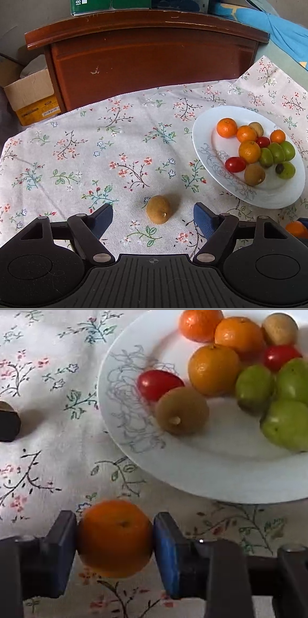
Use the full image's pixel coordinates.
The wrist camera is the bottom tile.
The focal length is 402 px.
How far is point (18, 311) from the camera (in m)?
0.396
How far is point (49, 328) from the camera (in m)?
0.356
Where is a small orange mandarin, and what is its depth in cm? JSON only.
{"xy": [115, 539], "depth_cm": 12.8}
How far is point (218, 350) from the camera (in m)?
0.241
